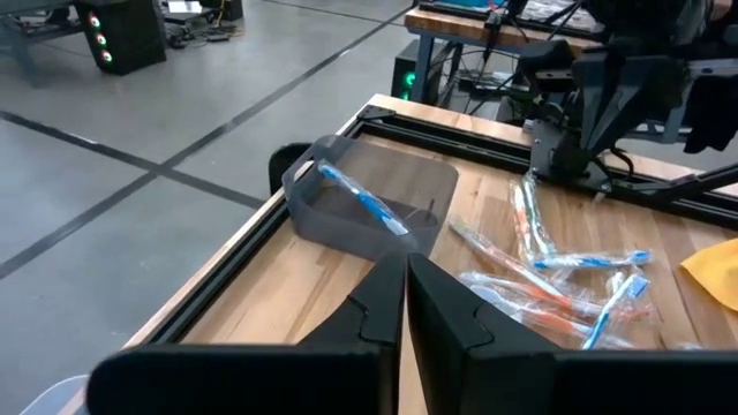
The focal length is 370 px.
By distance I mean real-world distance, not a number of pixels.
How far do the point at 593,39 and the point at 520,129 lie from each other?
3.370ft

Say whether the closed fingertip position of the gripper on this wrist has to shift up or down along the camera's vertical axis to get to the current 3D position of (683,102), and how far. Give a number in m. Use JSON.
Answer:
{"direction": "up", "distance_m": 0.105}

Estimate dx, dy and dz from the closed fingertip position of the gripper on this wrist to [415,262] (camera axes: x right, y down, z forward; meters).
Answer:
(0.002, -0.005, -0.011)

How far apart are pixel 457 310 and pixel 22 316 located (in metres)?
1.782

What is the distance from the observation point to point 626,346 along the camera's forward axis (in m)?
0.373

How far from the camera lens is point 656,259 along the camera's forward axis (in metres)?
0.506

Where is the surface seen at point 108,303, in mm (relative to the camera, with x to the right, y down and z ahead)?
(-967, 344, 1364)

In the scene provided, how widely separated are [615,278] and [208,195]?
1.843 metres

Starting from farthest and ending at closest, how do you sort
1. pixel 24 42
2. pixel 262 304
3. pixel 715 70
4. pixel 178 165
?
pixel 24 42, pixel 178 165, pixel 262 304, pixel 715 70

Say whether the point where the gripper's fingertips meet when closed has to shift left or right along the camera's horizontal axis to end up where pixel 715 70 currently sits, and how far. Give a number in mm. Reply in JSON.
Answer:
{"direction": "right", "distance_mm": 238}

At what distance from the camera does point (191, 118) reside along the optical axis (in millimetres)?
2526

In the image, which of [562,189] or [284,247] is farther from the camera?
[562,189]

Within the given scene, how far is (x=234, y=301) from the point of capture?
0.397 metres

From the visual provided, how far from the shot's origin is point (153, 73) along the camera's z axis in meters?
3.030

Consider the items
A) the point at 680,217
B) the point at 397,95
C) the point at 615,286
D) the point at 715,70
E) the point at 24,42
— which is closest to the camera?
the point at 715,70

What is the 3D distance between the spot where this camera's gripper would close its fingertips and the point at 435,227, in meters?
0.311

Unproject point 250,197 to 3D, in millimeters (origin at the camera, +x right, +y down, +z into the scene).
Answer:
(-617, -66, 1914)

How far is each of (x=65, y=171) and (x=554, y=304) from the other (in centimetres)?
241.2

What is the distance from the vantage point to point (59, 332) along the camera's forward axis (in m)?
1.261

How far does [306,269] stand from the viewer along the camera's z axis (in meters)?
0.441

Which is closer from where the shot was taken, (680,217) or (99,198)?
(680,217)

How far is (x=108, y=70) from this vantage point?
2.914 metres

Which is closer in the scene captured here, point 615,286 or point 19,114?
point 615,286

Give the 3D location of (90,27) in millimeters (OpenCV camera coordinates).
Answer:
(-2055, -1343, 2705)

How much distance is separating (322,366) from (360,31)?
4904 millimetres

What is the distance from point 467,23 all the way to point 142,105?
7.433 feet

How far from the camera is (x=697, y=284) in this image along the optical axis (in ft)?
1.563
